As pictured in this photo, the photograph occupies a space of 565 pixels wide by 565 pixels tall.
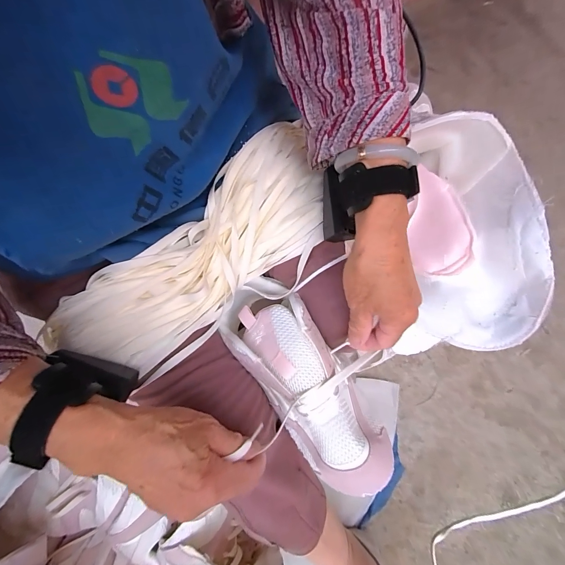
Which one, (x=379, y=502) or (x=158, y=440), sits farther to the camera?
(x=379, y=502)

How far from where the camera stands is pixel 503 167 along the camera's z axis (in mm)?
278

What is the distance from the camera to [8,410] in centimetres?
18.5

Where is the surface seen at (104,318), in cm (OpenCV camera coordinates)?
(-16.8, 3.4, 28.0)

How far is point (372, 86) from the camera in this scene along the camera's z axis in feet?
0.696

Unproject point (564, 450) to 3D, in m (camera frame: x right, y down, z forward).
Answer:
(0.580, 0.345, 0.611)

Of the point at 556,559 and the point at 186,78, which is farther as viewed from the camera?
the point at 556,559

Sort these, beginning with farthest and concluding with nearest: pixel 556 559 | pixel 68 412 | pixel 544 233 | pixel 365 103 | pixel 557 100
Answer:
pixel 557 100, pixel 556 559, pixel 544 233, pixel 365 103, pixel 68 412

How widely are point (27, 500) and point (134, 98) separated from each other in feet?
1.779

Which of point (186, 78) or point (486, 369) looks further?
point (486, 369)

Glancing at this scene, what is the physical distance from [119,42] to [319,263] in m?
0.230

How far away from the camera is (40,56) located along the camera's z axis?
0.510 feet

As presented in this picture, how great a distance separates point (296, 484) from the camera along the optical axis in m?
0.374

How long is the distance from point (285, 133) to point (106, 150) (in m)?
0.189

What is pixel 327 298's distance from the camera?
12.57 inches

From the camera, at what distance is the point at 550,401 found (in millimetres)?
641

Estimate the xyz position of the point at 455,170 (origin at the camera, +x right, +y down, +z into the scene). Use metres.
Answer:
(0.186, -0.121, 0.320)

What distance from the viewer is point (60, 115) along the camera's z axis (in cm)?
17.8

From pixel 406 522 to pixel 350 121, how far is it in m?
0.687

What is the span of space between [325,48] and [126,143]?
0.551 feet

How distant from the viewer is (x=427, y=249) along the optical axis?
0.313m

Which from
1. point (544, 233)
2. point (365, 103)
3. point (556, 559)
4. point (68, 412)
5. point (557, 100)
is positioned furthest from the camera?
point (557, 100)

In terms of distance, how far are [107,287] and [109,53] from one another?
0.192 metres
